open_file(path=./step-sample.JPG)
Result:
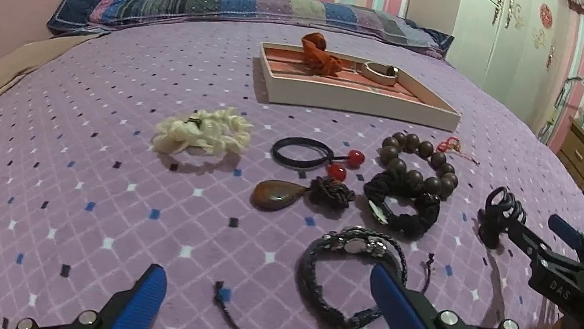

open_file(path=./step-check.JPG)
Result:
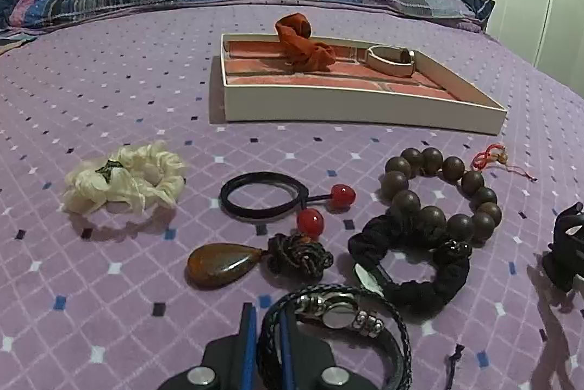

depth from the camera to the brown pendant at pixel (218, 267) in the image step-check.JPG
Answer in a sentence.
The depth is 16.4 centimeters.
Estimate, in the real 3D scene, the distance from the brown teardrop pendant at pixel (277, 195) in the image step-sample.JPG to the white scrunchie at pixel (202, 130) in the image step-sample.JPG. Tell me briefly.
Around 7.1 centimeters.
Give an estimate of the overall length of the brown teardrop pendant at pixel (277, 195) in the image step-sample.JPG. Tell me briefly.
About 3.9 centimeters, I think.
